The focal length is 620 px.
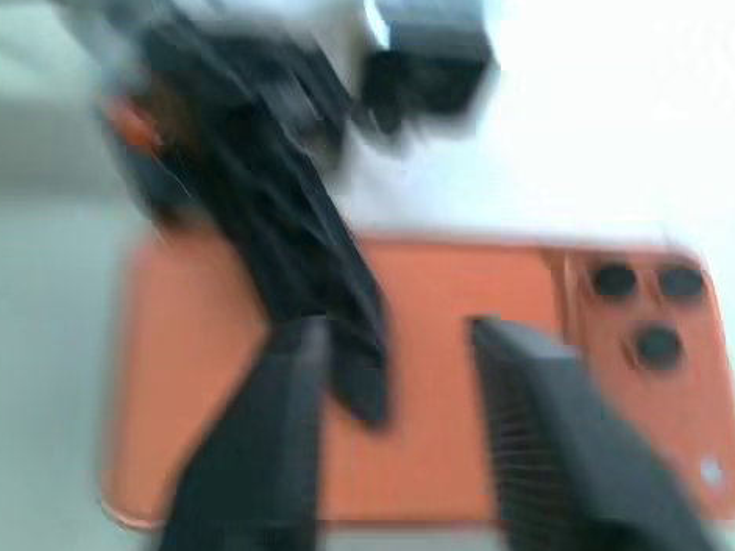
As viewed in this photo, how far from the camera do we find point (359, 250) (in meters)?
0.159

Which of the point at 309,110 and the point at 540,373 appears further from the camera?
the point at 309,110

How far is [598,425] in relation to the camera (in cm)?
6.6

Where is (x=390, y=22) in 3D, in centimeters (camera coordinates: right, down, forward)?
(0.6, -6.9, 17.0)

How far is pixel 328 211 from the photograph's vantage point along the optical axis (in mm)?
155

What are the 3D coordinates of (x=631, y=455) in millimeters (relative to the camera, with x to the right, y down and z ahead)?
(27, 18, 63)

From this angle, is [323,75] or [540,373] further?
[323,75]

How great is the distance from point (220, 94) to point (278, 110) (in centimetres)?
1.5

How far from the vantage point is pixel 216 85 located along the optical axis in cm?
15.4

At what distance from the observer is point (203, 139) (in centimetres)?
15.6

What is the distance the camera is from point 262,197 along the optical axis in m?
0.154

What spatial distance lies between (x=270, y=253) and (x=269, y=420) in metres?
0.090

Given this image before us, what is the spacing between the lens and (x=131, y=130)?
163 millimetres

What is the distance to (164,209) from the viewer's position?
16.4 cm

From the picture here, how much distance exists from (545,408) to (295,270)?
95 millimetres

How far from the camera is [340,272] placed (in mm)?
152

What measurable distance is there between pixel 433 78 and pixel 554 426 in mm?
137

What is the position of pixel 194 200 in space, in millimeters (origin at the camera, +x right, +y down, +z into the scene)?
(-46, -20, 161)
